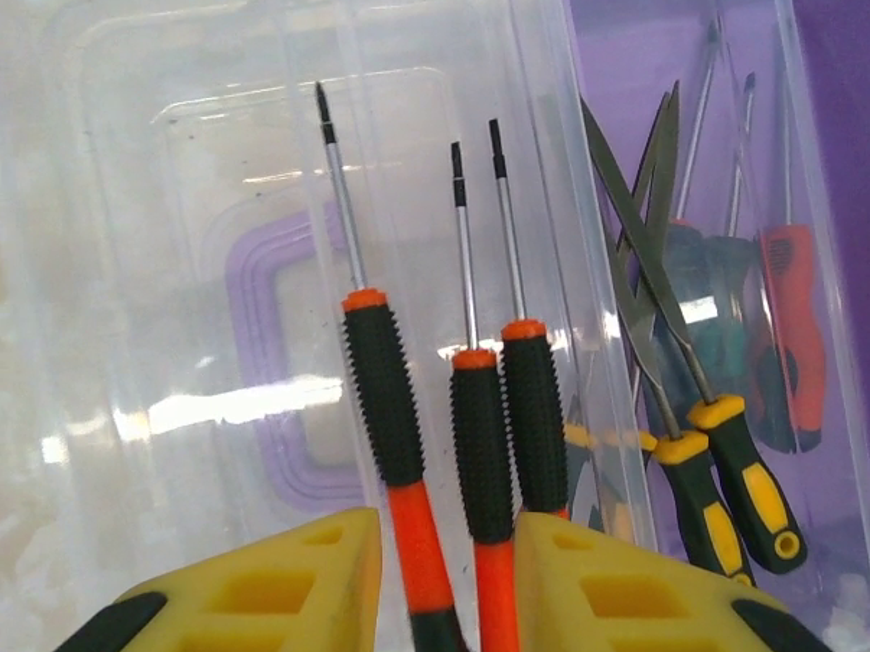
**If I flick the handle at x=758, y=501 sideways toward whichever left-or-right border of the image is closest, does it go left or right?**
Right.

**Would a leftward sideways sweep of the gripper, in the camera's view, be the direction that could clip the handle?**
No.

